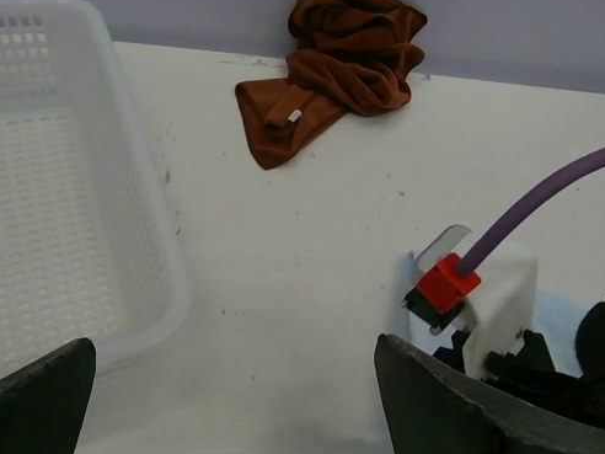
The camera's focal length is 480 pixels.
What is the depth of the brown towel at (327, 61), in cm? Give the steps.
Real size ≈ 13.8 cm
Opposite edges: (297, 0), (351, 109)
Size in pixels = √((351 - 297)² + (109 - 0)²) = 122 px
Distance = focal length × real size / size in pixels = 480 × 13.8 / 122 = 54.3 cm
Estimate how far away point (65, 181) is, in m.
0.453
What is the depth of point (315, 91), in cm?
56.1
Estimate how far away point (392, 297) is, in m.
0.463
